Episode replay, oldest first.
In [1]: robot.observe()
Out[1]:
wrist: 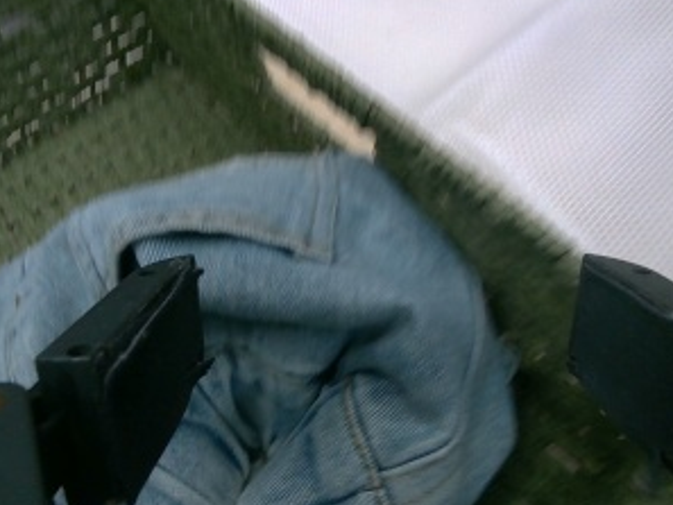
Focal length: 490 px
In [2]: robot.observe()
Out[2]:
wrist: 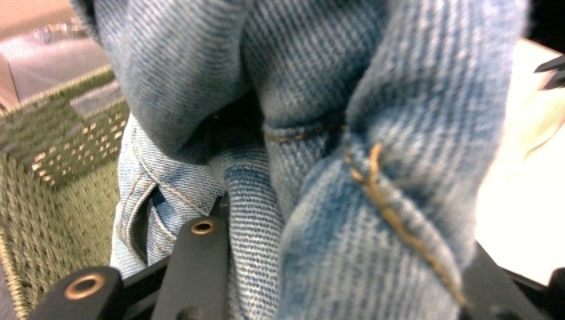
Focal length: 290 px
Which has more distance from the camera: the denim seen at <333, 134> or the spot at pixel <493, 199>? the spot at pixel <493, 199>
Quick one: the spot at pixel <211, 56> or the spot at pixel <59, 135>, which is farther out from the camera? the spot at pixel <59, 135>
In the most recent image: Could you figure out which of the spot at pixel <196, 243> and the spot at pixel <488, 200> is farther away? the spot at pixel <488, 200>
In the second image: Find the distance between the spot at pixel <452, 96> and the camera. 4.9 centimeters
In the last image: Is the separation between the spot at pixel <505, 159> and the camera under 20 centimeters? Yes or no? no
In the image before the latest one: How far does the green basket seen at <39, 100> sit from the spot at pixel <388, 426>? 29.3 centimeters
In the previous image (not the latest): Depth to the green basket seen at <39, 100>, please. 31.3 centimeters
